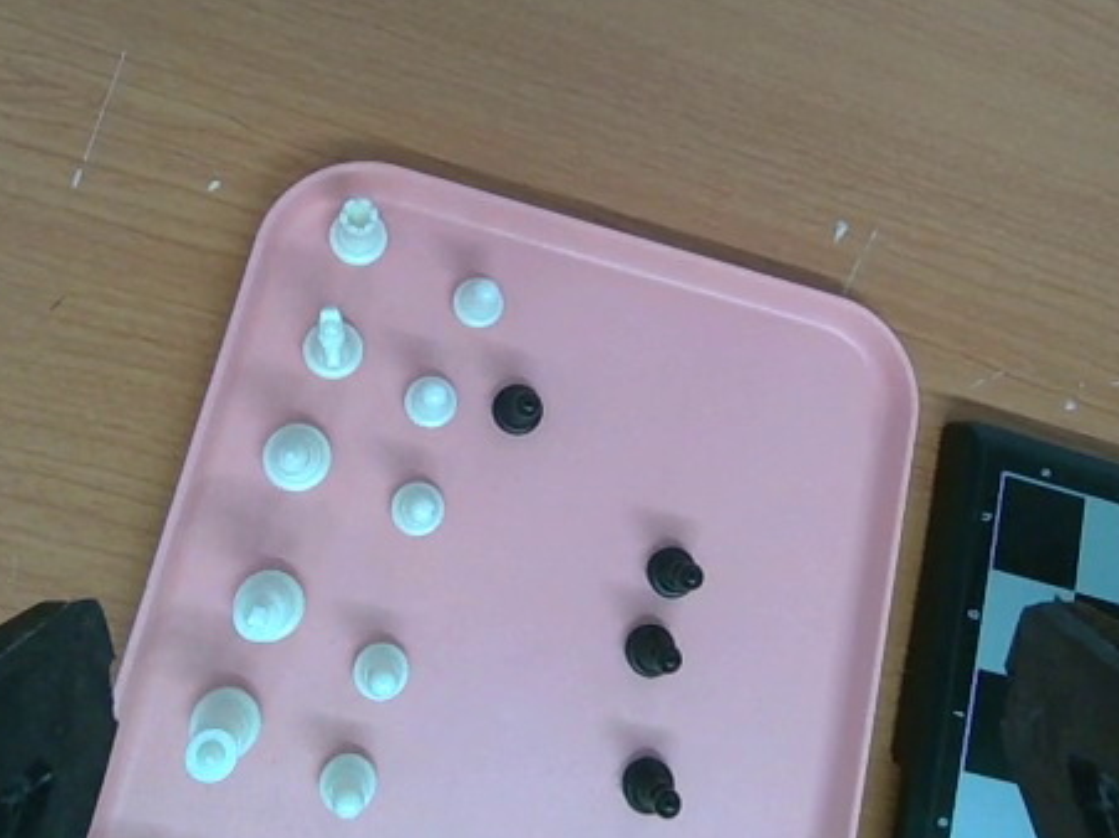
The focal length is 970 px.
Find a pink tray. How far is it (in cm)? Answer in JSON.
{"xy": [730, 407], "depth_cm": 32.0}
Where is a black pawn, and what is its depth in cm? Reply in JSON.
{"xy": [648, 779], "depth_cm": 28.6}
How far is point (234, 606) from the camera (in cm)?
27.4
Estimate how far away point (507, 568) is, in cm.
29.5
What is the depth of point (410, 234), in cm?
30.9
